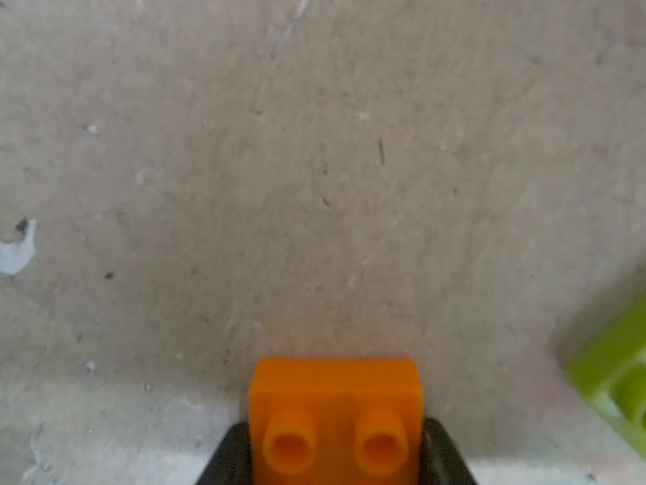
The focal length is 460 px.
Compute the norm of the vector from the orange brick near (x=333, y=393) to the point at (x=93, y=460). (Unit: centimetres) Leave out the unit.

5.8

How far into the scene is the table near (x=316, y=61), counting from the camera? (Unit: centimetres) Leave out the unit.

7.6

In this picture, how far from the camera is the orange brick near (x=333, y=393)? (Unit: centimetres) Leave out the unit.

8.7

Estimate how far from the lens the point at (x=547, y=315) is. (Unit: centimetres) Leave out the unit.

9.1

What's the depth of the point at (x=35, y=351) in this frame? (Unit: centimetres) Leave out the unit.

9.7

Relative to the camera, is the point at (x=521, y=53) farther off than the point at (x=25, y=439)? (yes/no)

No

